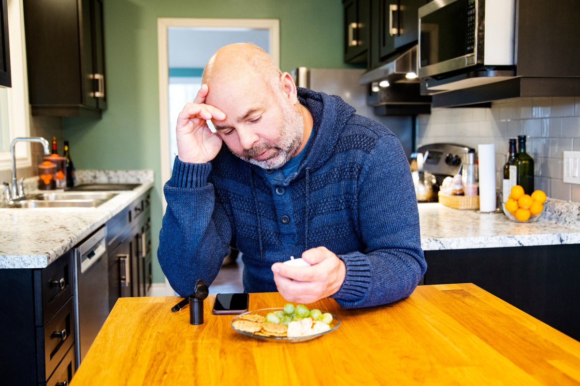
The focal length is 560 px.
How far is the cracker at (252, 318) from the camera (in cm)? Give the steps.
Edges: (239, 316), (265, 321)
Actual size ~ 5.4 cm
Apparent size = sqrt((265 - 239)**2 + (321 - 316)**2) = 26 px
Depth = focal length * actual size / apparent size = 560 * 5.4 / 26 = 116.3 cm
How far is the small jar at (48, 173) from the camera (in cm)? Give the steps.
Edges: (47, 160), (47, 190)
Actual size ~ 19.0 cm
Apparent size = 190 - 160 = 30 px
Depth = focal length * actual size / apparent size = 560 * 19.0 / 30 = 354.7 cm
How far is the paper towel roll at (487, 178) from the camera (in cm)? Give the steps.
Edges: (486, 144), (487, 212)
Actual size ~ 30.3 cm
Apparent size = sqrt((487 - 486)**2 + (212 - 144)**2) = 68 px
Depth = focal length * actual size / apparent size = 560 * 30.3 / 68 = 249.5 cm
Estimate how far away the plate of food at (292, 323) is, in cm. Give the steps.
Edges: (234, 317), (338, 327)
Actual size ~ 20.1 cm
Apparent size = sqrt((338 - 234)**2 + (327 - 317)**2) = 104 px
Depth = focal length * actual size / apparent size = 560 * 20.1 / 104 = 108.2 cm
